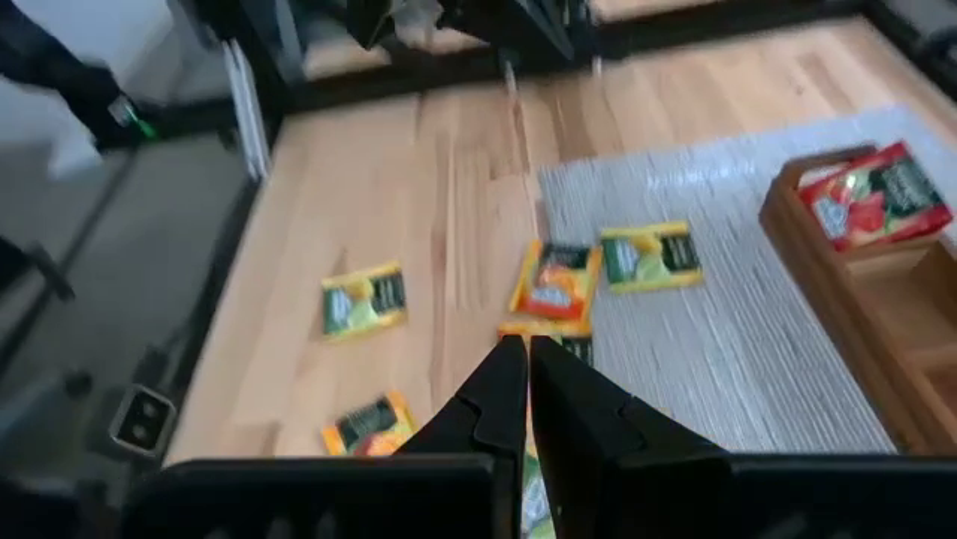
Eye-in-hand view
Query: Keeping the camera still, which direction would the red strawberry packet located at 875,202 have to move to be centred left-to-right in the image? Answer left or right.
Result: left
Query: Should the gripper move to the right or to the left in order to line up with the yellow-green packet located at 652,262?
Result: right
